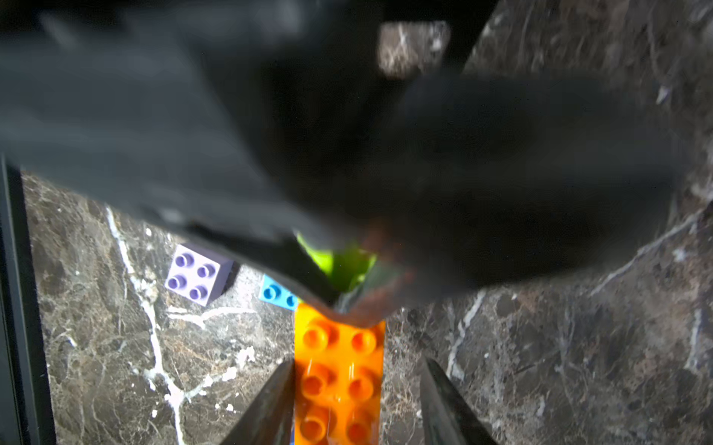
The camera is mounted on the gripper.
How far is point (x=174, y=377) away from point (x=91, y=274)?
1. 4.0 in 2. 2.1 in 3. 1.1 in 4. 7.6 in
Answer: 1
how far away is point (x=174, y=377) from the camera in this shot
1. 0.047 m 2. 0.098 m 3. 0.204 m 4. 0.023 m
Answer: 3
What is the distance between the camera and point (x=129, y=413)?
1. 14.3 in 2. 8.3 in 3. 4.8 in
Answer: 2
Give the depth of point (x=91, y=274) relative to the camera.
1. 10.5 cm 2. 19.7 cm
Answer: 2
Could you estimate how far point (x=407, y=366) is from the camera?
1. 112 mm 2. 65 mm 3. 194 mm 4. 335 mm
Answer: 3
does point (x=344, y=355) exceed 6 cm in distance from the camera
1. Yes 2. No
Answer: 1
